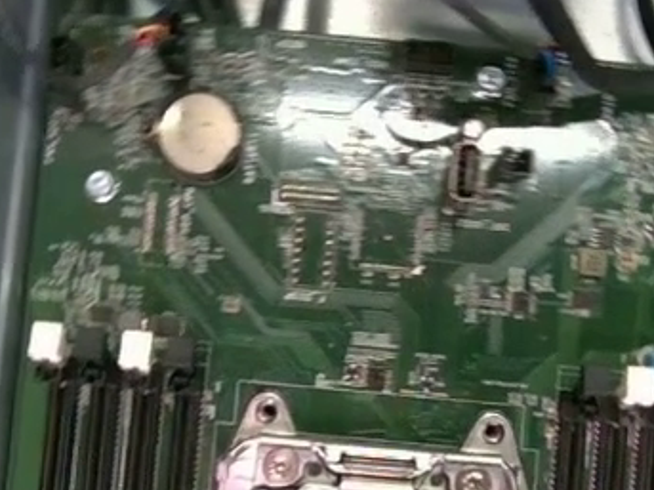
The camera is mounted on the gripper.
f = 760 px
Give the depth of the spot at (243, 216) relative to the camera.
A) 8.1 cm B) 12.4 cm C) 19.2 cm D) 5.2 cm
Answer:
C)
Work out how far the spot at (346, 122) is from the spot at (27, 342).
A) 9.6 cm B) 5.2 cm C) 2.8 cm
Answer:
A)
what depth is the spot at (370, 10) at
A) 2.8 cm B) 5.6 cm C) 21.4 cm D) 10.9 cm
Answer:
C)
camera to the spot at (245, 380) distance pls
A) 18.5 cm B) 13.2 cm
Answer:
A)
